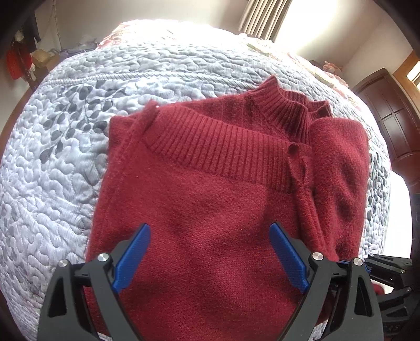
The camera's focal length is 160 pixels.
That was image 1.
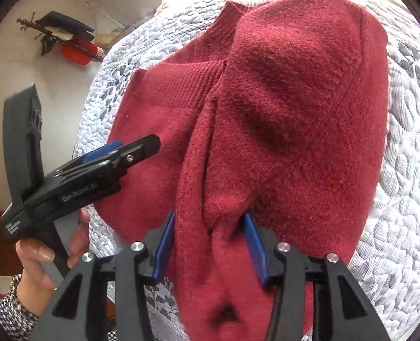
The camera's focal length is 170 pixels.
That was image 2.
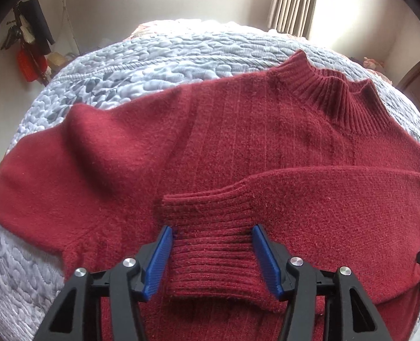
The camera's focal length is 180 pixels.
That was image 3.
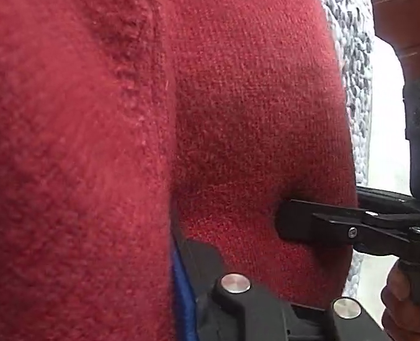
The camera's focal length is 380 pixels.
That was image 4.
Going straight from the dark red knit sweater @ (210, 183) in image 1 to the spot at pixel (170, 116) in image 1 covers 9 centimeters.
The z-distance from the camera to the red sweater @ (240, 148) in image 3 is 14 centimeters.
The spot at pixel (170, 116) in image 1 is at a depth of 17 centimeters.
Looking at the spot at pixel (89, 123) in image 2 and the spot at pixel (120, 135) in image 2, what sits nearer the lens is the spot at pixel (120, 135) in image 2.
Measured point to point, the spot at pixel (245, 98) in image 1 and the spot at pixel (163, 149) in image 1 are 12 centimeters apart.
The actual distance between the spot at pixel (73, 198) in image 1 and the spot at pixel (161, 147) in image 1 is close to 13 centimeters.
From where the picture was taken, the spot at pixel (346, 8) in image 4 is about 41 centimeters away.
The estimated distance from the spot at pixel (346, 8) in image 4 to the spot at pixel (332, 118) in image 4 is 31 centimeters.
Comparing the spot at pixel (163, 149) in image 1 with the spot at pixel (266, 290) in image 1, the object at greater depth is the spot at pixel (163, 149) in image 1.
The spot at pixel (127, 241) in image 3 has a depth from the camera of 11 centimeters.
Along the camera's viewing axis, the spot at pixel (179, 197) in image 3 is 12 centimeters out.
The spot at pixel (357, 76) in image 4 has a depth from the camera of 50 centimeters.
